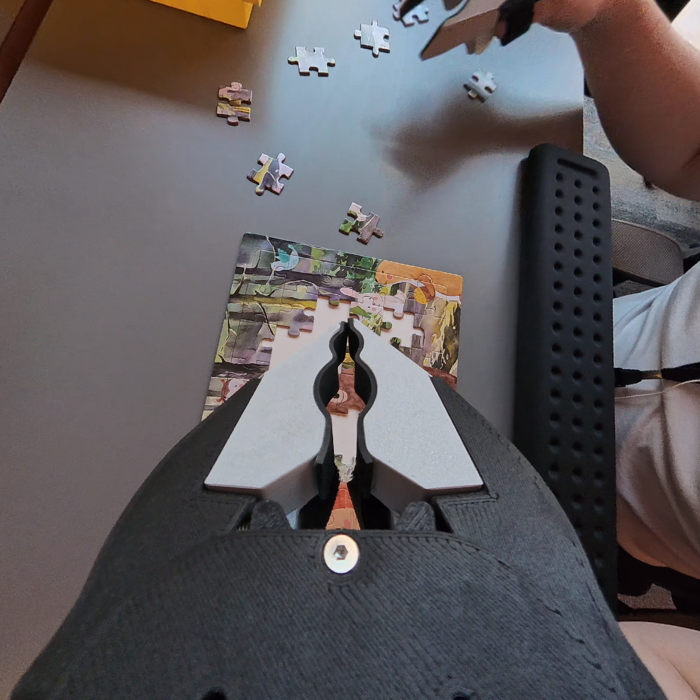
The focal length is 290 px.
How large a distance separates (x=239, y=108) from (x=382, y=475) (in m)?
0.367

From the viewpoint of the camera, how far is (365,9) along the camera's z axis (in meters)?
0.342

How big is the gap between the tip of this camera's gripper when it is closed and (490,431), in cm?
9.2

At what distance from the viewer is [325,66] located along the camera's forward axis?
1.036 ft

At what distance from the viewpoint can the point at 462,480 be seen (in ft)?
0.215

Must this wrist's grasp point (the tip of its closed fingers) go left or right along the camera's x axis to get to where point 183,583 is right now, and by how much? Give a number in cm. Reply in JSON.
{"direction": "left", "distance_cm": 2.6}

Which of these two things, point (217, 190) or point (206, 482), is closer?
point (206, 482)

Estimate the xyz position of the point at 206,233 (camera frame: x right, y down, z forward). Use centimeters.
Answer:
(-12.9, -10.4, 26.4)

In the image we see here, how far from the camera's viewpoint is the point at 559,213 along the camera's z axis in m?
0.313

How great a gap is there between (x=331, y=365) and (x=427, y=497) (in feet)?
0.174

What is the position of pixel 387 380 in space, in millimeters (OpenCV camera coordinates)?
(12, 10, 95)

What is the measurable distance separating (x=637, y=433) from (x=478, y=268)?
8.89 inches

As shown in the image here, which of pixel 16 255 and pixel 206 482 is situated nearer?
pixel 206 482

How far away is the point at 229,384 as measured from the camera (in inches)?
9.59

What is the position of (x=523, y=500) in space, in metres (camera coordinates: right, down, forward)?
(0.036, 0.032, 0.062)

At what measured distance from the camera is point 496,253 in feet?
1.019

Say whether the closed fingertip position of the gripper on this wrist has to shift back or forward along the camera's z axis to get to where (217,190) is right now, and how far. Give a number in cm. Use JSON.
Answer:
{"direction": "forward", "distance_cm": 12.1}

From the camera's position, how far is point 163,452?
8.94 inches

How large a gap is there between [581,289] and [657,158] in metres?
0.216

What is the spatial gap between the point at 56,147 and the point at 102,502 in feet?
0.988

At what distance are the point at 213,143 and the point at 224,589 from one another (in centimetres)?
35.1

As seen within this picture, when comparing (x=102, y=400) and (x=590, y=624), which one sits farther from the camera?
(x=102, y=400)

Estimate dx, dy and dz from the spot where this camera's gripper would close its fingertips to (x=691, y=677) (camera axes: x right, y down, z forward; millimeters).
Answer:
(219, 224, 36)

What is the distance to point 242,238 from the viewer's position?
26.9 centimetres

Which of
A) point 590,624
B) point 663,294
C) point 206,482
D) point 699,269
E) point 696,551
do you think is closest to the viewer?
point 590,624

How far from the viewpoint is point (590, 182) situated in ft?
1.061

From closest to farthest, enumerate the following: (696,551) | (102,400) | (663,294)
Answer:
1. (102,400)
2. (696,551)
3. (663,294)
